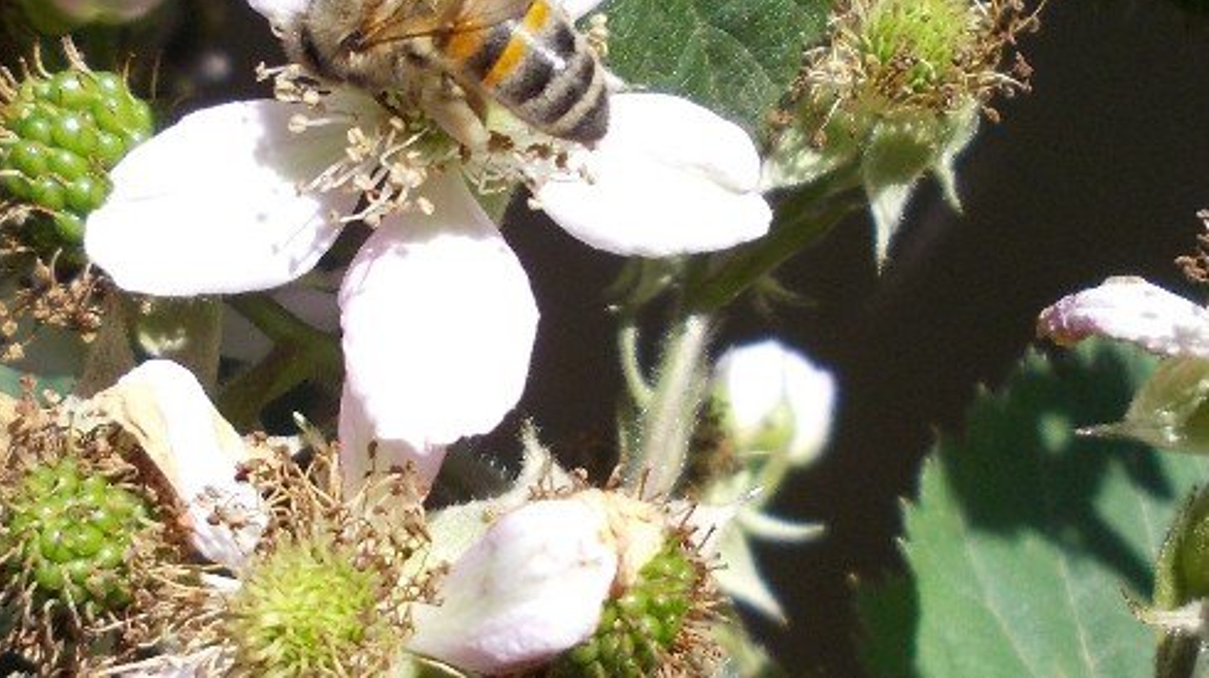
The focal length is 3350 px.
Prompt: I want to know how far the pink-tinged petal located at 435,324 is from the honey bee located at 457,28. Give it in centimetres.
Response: ~1.3 cm

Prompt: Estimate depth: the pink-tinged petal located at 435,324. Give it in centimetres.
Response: ~14.4 cm

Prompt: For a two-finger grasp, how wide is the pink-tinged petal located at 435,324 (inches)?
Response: ~0.3 in

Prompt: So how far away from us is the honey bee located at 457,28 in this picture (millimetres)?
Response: ~144 mm

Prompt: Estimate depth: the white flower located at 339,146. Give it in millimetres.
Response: ~153 mm

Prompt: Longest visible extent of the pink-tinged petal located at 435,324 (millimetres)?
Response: ~12 mm

